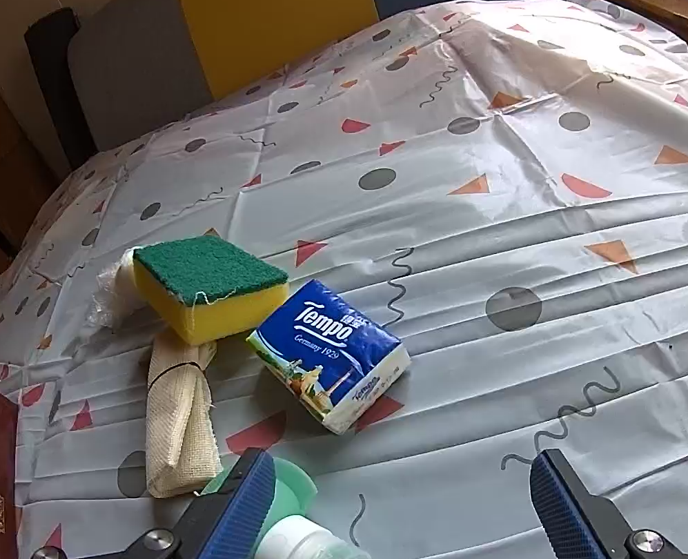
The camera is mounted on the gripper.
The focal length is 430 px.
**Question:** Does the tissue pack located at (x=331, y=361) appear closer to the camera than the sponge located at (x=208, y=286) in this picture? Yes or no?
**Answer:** yes

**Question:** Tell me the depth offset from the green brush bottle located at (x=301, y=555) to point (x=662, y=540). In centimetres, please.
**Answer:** -7.7 cm

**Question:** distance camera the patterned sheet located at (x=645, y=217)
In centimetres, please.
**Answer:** 22.4 cm

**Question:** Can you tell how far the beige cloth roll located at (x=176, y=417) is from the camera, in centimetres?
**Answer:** 19.8 cm

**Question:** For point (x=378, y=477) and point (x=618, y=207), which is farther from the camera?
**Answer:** point (x=618, y=207)

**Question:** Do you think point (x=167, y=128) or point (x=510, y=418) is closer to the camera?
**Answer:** point (x=510, y=418)

